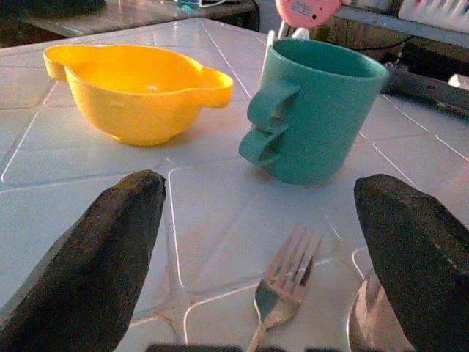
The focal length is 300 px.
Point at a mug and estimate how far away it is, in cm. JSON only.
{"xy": [310, 106], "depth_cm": 17.5}
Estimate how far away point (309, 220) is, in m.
0.200
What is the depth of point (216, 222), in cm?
18.5
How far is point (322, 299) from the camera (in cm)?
15.4
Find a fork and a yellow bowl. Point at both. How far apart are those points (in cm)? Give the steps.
Fork: pixel (279, 295), depth ≈ 15.1 cm
Yellow bowl: pixel (142, 94), depth ≈ 18.9 cm
Offset across the image ≈ 13.9 cm
Depth offset = 18.9 - 15.1 = 3.8 cm
Total distance = √(offset across the image² + depth offset²) = √(13.9² + 3.8²) = 14.4 cm
